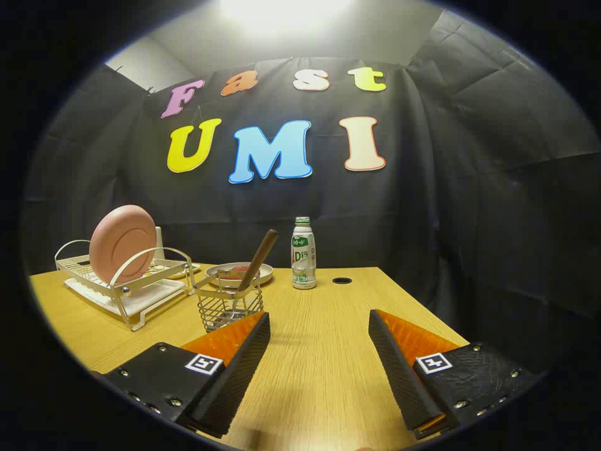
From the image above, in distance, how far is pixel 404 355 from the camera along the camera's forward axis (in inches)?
2.82

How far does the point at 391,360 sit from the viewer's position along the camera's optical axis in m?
0.078

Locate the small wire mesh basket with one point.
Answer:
(227, 304)

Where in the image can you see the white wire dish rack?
[126, 290]

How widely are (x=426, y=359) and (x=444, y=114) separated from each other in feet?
3.137

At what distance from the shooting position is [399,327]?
0.102m

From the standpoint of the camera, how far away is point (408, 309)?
0.306m

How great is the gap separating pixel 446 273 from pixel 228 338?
0.782 m

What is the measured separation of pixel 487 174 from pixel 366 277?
55.3 cm

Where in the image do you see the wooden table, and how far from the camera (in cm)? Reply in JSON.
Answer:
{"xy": [323, 351], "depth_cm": 21.9}

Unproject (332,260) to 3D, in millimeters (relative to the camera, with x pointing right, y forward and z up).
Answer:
(119, 761, -154)

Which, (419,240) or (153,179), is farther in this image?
(153,179)

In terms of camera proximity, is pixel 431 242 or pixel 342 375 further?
pixel 431 242

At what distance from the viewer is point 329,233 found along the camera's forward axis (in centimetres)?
76.6

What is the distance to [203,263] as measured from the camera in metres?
0.830

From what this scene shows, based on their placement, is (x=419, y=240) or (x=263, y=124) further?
(x=263, y=124)

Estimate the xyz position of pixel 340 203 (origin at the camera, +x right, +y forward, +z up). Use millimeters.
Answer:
(150, 765, 95)

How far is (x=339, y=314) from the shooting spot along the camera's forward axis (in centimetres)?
33.4

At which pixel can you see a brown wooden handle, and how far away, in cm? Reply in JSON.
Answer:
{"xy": [260, 258], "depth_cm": 24.7}

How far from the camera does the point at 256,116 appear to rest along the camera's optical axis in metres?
0.832

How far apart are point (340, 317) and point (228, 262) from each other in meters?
0.626
